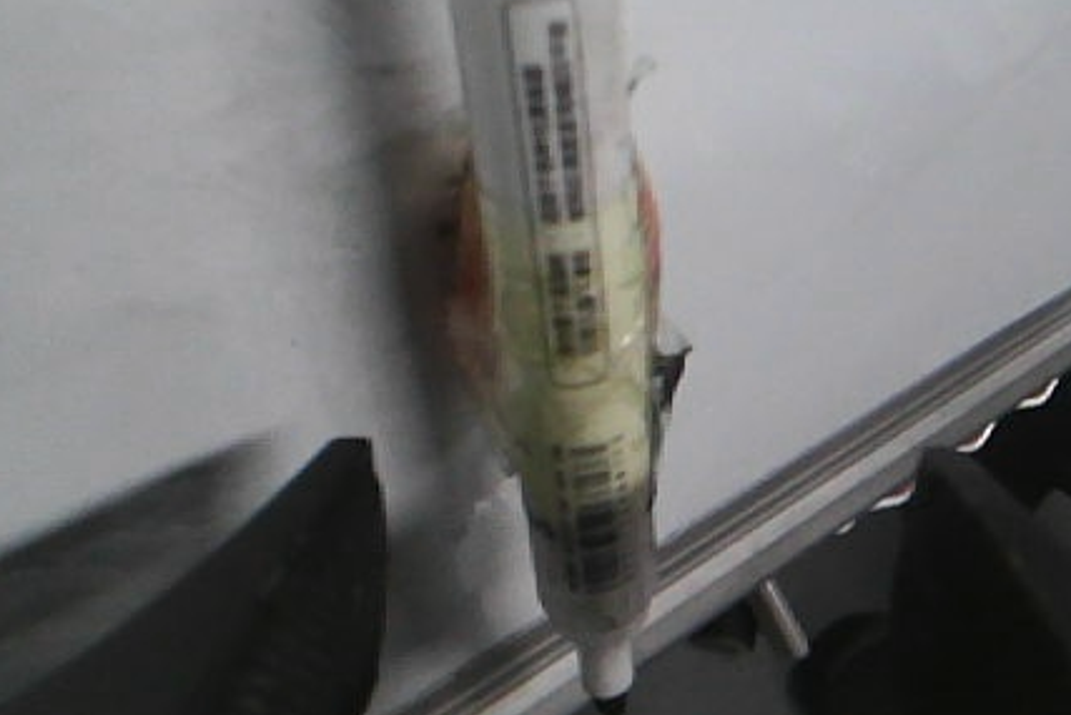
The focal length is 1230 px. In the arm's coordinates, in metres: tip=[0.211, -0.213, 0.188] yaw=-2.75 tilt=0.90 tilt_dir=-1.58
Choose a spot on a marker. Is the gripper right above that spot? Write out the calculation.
Marker: pixel (550, 181)
Going straight down, the gripper lands at: (560, 559)
Offset right in the image: about -0.018 m
Offset up in the image: about 0.026 m
Image right, in the arm's axes = (cos(yaw), sin(yaw)) = (cos(-2.75), sin(-2.75)) = (-0.924, -0.382)
Image up, in the arm's axes = (-sin(yaw), cos(yaw)) = (0.382, -0.924)
Move = offset right * image right + offset up * image up = -0.018 * (-0.924, -0.382) + 0.026 * (0.382, -0.924) = (0.027, -0.017) m
Target = tip + move = (0.211, -0.213) + (0.027, -0.017) = (0.238, -0.230) m
Distance to move = sqrt(0.027^2 + (-0.017)^2) = 0.032 m
Lined up (within 0.02 m)? 0.032 >= 0.02, so no
